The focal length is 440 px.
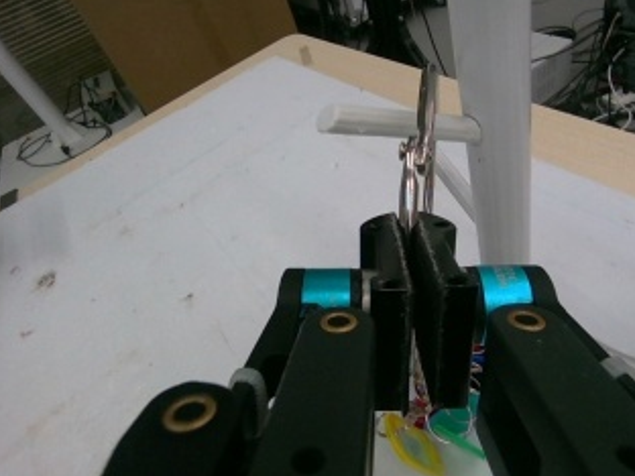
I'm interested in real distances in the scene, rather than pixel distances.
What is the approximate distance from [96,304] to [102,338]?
4.0cm

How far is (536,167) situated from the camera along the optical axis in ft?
0.95

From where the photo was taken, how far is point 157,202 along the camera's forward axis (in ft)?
1.39

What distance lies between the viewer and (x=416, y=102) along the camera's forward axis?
0.42m

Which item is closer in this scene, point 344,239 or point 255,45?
point 344,239

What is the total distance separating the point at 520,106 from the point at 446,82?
1.163 ft

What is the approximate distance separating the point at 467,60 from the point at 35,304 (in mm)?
386

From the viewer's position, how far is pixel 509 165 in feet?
0.43

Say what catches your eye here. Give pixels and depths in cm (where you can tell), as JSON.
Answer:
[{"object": "key ring", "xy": [424, 145]}, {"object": "white post", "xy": [491, 114], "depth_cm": 11.9}, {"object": "peg", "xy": [391, 121]}]

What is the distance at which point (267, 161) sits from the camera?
1.349 ft

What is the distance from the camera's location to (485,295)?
82 millimetres

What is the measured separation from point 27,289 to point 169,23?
5.330 feet

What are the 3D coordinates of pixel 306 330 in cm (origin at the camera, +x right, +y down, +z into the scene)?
(-0.2, 1.5, 7.0)

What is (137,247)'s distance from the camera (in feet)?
1.26

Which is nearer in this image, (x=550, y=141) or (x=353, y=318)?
(x=353, y=318)

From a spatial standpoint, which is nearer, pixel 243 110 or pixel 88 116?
pixel 243 110

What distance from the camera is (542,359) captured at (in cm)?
5.9

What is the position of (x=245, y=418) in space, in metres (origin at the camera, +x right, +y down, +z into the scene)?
(-0.009, 0.024, 0.060)
